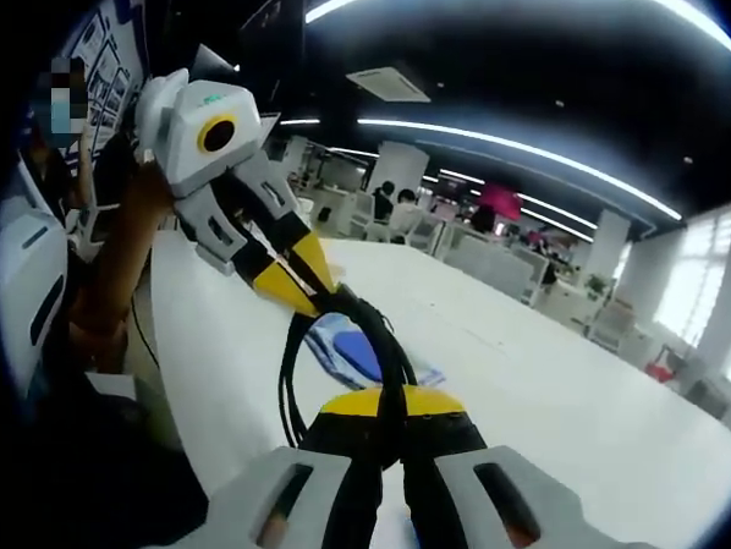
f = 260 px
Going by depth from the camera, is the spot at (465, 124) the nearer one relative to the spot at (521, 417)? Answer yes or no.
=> no
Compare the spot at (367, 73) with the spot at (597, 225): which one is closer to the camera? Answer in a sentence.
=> The spot at (367, 73) is nearer the lens.
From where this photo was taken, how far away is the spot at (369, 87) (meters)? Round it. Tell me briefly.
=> 3.1m from the camera.
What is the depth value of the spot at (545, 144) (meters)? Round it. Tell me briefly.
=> 2.8m or so.
